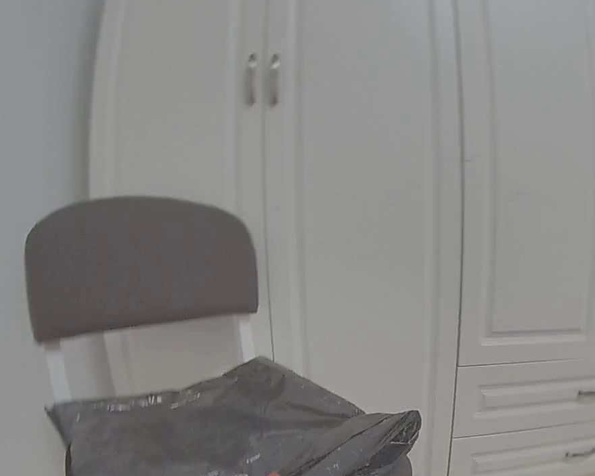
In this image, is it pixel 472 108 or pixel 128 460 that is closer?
pixel 128 460

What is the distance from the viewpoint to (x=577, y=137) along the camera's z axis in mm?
662

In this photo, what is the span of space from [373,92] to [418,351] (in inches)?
21.46

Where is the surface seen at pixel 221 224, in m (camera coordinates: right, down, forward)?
(-0.136, -0.027, 0.645)

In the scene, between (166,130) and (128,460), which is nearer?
(128,460)

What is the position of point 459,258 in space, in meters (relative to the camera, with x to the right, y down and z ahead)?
(0.331, 0.030, 0.680)

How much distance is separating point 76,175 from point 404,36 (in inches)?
30.11

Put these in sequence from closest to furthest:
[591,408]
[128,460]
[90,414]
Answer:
1. [128,460]
2. [90,414]
3. [591,408]

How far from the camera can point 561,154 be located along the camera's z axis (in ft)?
2.180

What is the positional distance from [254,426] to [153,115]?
654 millimetres

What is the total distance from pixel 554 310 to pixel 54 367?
969 millimetres

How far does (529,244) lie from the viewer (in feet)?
2.184

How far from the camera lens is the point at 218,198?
730 mm

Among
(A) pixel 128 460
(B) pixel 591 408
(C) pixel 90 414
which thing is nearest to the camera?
(A) pixel 128 460

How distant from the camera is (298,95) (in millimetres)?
722

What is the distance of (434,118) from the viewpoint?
2.278 feet

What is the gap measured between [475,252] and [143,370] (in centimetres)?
77.4

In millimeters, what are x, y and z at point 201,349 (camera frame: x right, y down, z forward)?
(-211, 227, 721)

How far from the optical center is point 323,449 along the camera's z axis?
33.6cm

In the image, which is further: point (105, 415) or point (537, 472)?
point (537, 472)

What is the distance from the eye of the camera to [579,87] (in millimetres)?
664

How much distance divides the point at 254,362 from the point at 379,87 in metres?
0.585

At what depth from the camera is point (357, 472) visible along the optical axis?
0.990 ft
